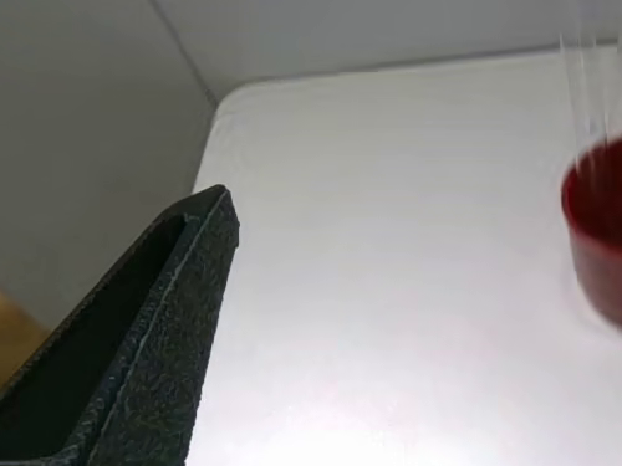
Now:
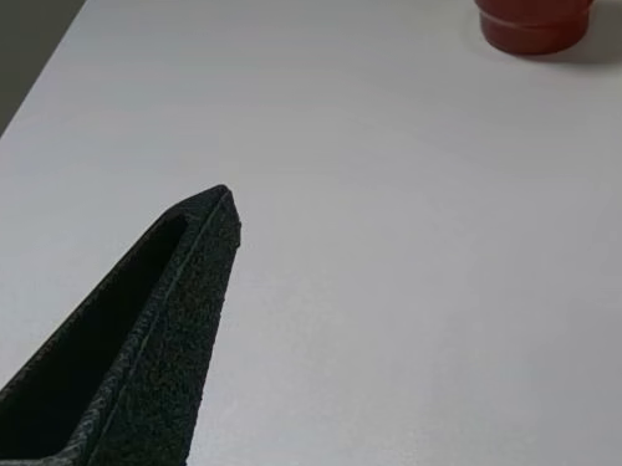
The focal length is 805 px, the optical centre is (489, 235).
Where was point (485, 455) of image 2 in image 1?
out of view
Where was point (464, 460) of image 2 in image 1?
out of view
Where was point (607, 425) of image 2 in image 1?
out of view
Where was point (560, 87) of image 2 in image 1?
out of view
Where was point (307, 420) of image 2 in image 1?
out of view
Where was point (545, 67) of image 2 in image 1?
out of view
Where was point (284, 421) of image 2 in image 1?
out of view
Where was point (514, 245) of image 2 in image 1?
out of view
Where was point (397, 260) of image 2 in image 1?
out of view
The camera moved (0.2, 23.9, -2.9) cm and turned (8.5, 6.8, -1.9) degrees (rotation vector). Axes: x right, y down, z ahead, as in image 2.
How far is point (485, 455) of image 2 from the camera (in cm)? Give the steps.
In image 1: out of view, so can't triangulate
Depth ≈ 31.2 cm
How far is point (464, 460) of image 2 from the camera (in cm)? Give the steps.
In image 1: out of view, so can't triangulate
Depth ≈ 31.2 cm
